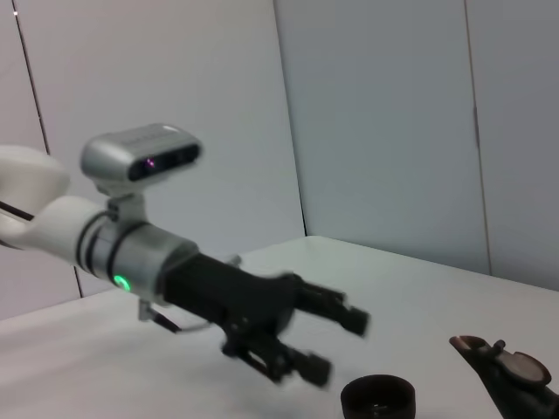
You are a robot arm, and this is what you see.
[request] Camera-to-surface at (317, 176) range? Give it in centimetres.
[reply] about 92.3 cm
[request] Depth estimate for the surface at (216, 185), please. Give it in centimetres.
[reply] about 88.8 cm
[request] Estimate the real-world distance between the teacup seen at (377, 397) and the spot seen at (507, 372). Give it in centimetres.
[reply] about 13.9 cm
[request] How far off is the spot seen at (507, 372) from whoever took this picture? Give it in centimetres.
[reply] about 25.9 cm
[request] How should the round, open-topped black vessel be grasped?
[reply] Gently, by its sides, keeping it upright
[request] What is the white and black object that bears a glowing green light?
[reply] A robot arm with a gripper
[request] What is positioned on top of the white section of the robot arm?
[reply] A silver camera-like device is mounted on top of the arm.
